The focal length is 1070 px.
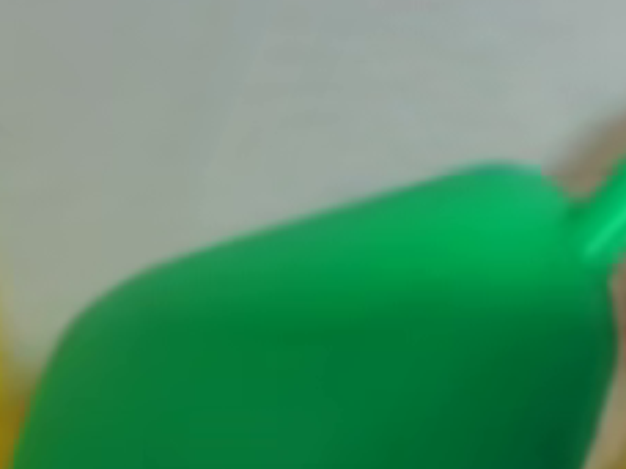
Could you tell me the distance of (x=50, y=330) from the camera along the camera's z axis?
15.57 inches

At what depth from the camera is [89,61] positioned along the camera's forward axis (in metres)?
0.42

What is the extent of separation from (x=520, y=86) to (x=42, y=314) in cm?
20.4

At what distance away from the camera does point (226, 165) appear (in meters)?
0.41

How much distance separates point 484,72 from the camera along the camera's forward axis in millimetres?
408

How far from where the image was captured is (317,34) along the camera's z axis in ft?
1.37

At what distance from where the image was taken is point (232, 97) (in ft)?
1.36

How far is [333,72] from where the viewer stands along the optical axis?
1.357 feet

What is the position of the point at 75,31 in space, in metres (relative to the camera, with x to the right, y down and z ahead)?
(-0.097, -0.086, 0.429)

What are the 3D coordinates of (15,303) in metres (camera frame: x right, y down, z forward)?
(-0.115, 0.026, 0.400)

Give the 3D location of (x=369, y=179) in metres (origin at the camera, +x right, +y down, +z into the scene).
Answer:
(0.021, -0.021, 0.401)

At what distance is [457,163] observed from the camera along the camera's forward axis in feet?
1.31

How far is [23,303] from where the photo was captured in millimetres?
399
